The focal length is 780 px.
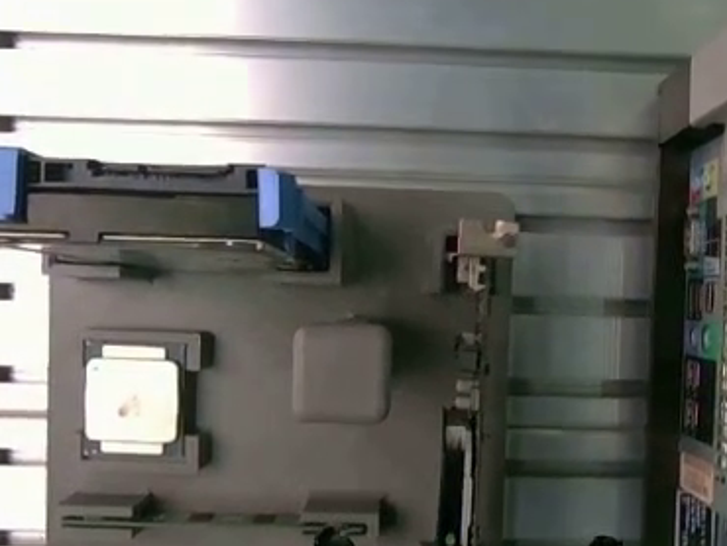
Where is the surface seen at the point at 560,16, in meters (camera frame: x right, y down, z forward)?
(0.096, -0.124, 0.376)

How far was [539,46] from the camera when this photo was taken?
37.6cm

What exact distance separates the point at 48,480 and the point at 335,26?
25.6cm

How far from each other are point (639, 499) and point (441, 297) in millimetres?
140

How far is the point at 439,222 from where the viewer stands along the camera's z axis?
0.37 m

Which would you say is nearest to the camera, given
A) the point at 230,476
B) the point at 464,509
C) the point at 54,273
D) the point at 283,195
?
the point at 283,195

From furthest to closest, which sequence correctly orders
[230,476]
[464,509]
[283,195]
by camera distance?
[230,476], [464,509], [283,195]

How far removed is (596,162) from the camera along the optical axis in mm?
373

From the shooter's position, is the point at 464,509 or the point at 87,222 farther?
the point at 464,509

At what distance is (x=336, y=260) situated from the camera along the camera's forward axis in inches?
13.08

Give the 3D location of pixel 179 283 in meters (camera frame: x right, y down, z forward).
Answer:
(-0.086, 0.006, 0.374)

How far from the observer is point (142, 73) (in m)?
0.39

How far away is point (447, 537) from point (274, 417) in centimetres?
11.4

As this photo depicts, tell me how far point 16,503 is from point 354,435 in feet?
0.55

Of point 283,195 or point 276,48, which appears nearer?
point 283,195

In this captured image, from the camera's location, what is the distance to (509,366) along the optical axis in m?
0.37

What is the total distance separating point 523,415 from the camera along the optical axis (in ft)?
1.22

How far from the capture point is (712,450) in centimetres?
31.2

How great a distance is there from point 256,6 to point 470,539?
0.27 metres

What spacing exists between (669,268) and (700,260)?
0.02m

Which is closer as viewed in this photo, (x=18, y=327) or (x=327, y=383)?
(x=327, y=383)

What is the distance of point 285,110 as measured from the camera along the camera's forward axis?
383 millimetres

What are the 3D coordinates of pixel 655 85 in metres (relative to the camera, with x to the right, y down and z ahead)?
(0.142, -0.091, 0.371)
